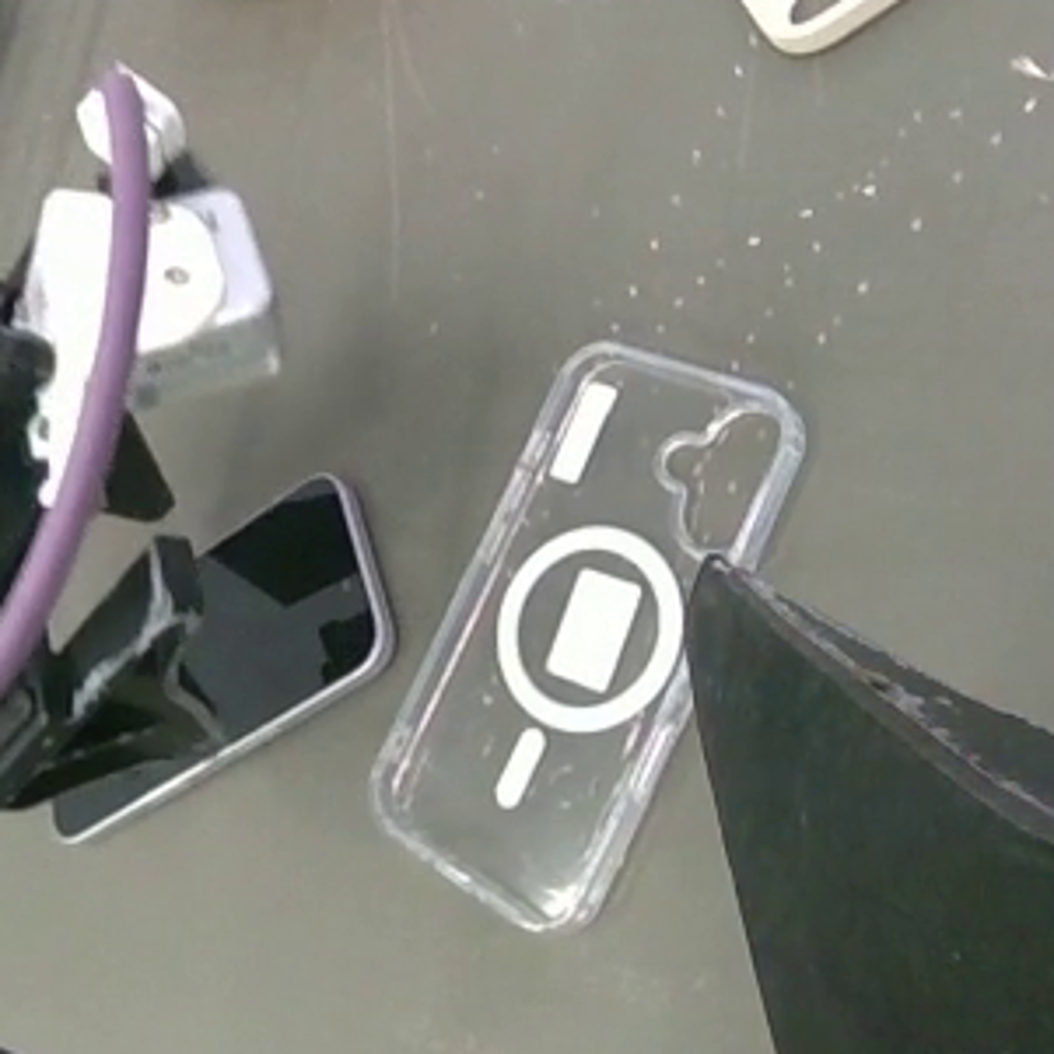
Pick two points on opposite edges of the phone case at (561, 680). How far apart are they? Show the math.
True span ≈ 15.6 cm
Endpoints: (463, 887), (708, 372)
Span in pixels = √((708 − 463)² + (887 − 372)²) = 570 px
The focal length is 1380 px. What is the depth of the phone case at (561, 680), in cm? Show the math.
Distance from the camera = focal length × true span ÷ span in pixels = 1380 × 15.6 ÷ 570 = 37.8 cm
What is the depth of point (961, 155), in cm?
35.6
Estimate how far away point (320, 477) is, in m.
0.446
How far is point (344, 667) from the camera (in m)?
0.412
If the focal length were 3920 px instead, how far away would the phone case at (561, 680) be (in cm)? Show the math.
Distance from the camera = focal length × true span ÷ span in pixels = 3920 × 15.6 ÷ 570 = 107.3 cm
